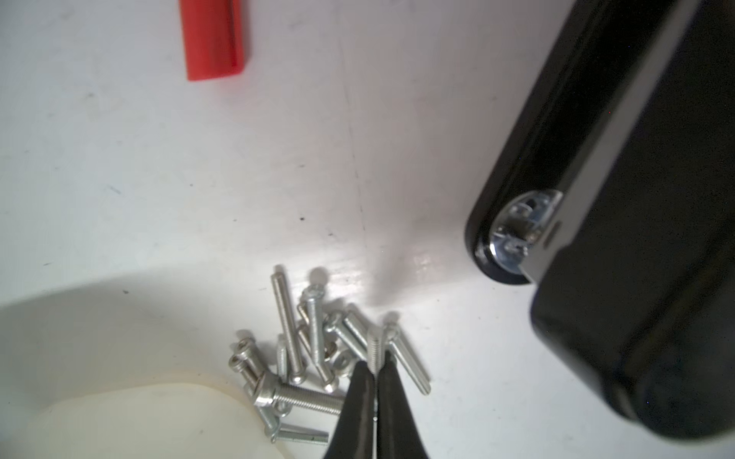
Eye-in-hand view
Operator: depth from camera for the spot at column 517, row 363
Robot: 12.0 centimetres.
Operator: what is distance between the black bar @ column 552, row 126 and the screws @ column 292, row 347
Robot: 12.9 centimetres.
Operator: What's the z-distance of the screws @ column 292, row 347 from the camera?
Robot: 12.2 centimetres.
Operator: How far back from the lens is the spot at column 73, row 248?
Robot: 10.7 centimetres.
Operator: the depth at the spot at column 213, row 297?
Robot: 11.4 centimetres.
